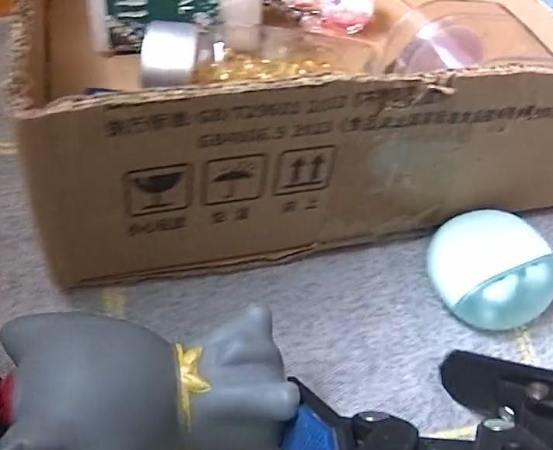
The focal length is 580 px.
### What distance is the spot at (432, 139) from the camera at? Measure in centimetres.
I'd estimate 19.8 cm.

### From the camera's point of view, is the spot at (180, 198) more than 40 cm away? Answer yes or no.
No

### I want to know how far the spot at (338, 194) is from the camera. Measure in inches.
Looks like 8.0 in.

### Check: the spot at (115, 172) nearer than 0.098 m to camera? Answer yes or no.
No

